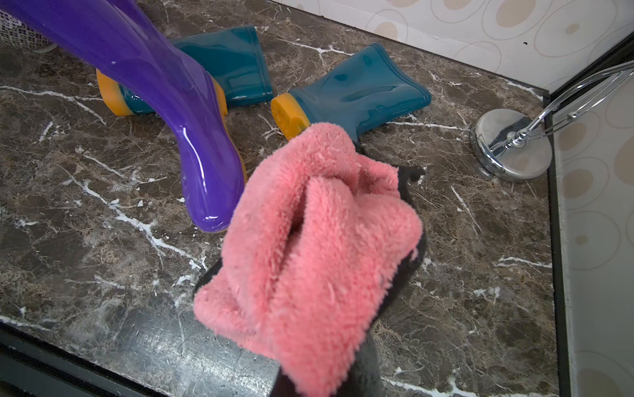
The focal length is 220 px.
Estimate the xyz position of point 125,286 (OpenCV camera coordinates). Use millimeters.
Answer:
(-269, 117, 312)

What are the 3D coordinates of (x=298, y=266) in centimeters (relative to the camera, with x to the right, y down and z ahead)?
(-0.5, 1.9, 6.6)

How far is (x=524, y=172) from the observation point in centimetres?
39.8

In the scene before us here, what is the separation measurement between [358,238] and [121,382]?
0.388 metres

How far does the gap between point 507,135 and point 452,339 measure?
0.358 m

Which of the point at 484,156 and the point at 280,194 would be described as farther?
the point at 484,156

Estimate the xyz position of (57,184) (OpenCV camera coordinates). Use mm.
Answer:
(-413, -20, 353)

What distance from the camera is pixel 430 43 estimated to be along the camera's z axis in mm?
529

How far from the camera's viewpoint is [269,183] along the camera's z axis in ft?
0.254

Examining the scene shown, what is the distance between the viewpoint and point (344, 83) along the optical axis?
0.425 m

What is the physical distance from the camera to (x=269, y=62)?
0.470 meters

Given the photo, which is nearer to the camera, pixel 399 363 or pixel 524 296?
pixel 399 363

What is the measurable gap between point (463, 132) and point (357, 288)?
19.48 inches

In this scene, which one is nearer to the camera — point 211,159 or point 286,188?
point 286,188

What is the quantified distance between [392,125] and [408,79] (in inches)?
3.87

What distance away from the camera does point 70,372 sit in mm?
277

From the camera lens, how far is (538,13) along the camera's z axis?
1.400 ft

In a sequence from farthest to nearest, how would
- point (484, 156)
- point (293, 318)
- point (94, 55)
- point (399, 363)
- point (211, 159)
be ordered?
1. point (484, 156)
2. point (399, 363)
3. point (211, 159)
4. point (94, 55)
5. point (293, 318)

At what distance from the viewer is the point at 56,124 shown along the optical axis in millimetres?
387

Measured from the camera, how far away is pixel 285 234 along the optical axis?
2.83 inches

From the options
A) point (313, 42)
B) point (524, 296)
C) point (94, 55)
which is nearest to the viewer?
point (94, 55)

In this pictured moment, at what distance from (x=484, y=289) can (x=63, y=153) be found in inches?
28.14

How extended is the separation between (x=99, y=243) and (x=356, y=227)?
16.74 inches
